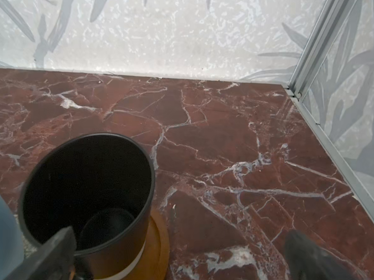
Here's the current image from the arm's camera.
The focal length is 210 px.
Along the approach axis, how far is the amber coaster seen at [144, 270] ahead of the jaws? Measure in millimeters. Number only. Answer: 56
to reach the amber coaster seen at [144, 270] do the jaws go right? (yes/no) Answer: No
